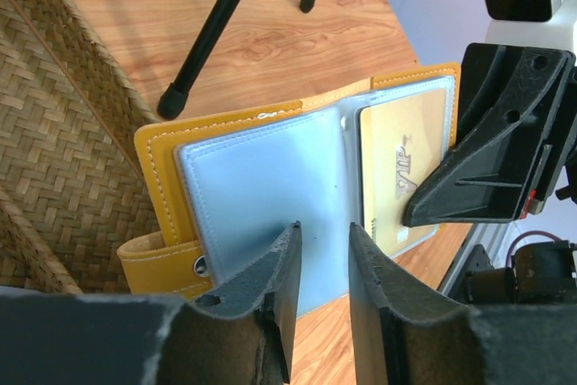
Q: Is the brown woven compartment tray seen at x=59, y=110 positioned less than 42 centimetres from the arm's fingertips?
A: Yes.
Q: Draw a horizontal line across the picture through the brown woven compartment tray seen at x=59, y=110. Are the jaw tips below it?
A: Yes.
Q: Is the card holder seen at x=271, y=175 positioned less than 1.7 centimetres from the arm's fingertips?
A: No.
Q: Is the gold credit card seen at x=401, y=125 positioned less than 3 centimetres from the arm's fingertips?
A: No.
